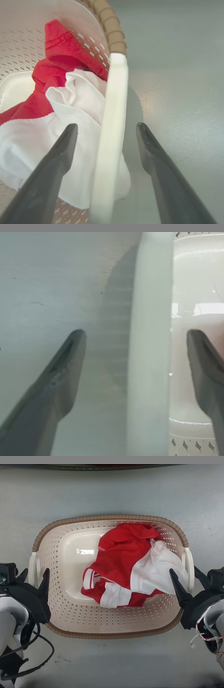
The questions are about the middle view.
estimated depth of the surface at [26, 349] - 8.7 in
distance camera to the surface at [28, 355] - 8.7 in
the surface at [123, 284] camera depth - 8.5 in
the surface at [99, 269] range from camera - 8.4 in
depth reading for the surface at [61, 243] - 8.3 in
